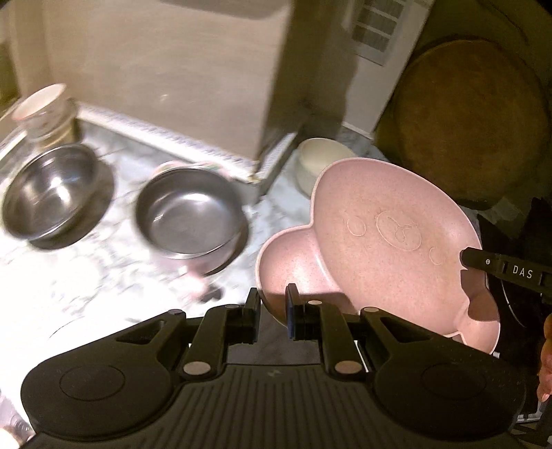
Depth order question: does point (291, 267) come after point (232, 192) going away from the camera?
No

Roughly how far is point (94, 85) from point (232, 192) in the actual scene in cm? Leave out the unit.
33.3

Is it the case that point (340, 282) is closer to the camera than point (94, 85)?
Yes

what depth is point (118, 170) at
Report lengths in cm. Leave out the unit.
37.6

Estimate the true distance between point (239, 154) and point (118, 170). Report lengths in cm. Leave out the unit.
22.2

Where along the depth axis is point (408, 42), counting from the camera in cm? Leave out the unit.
31.0

